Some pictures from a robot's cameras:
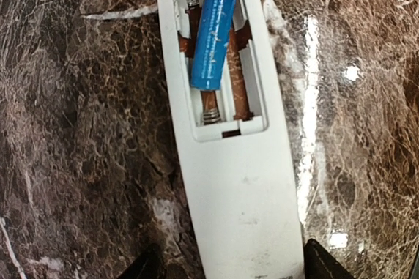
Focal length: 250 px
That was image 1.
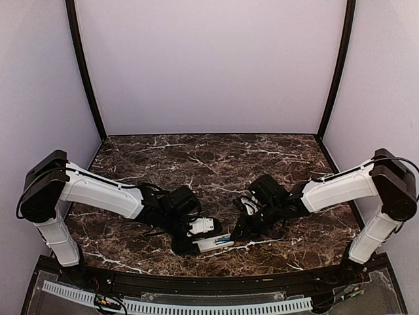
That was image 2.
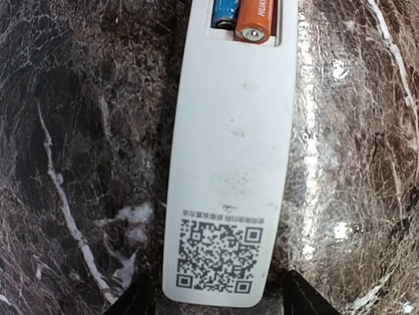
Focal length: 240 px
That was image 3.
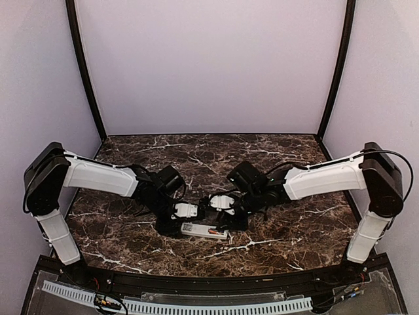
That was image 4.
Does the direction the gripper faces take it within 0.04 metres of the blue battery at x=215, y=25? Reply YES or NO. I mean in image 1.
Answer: NO.
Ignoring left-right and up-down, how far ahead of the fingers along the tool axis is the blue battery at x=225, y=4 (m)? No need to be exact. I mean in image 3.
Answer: 0.02
